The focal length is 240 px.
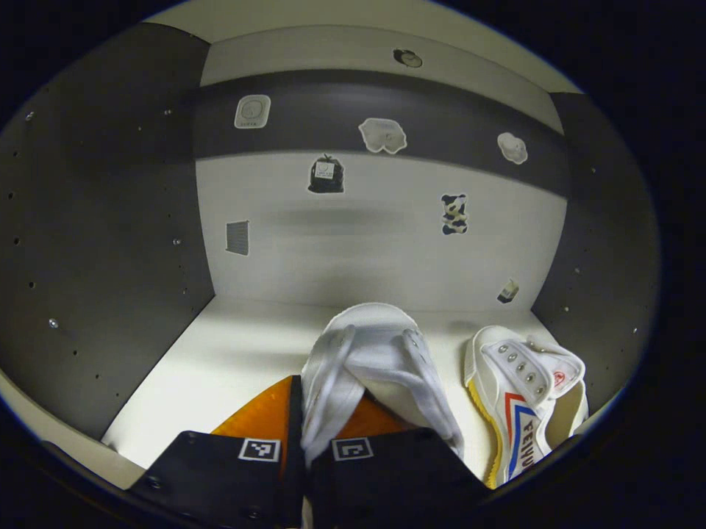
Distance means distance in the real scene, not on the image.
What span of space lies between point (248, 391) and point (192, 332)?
0.361 ft

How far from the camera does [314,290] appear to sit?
0.922 ft

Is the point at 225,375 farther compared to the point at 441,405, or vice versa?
the point at 225,375

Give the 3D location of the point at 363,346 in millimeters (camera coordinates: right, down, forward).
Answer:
(7, 47, 113)

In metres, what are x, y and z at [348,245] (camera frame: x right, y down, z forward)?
(-0.004, -0.023, 0.251)

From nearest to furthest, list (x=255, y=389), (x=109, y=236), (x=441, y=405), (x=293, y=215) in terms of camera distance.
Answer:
(x=441, y=405) → (x=109, y=236) → (x=255, y=389) → (x=293, y=215)

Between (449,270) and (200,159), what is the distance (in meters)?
0.32

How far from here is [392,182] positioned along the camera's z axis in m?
0.22

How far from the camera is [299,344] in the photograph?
22.3cm

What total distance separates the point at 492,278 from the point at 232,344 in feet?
1.07

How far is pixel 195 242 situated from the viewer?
22.5cm

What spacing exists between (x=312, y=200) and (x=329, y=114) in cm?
10.2

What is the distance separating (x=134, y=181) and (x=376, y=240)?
0.24m

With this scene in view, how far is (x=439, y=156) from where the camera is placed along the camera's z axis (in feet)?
0.66

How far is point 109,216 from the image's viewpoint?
0.10 metres

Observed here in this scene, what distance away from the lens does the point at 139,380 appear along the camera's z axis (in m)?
0.12

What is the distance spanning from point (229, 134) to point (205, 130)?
3.1 cm

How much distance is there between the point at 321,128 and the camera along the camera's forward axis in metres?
0.19

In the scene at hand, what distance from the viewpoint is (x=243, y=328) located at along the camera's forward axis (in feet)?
0.76

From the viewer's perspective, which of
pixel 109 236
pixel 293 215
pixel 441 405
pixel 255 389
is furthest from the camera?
pixel 293 215

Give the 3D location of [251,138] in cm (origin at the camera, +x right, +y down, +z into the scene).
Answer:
(-9.3, -14.4, 18.5)

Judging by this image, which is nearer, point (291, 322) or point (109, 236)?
point (109, 236)

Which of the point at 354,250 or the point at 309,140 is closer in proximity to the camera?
the point at 309,140
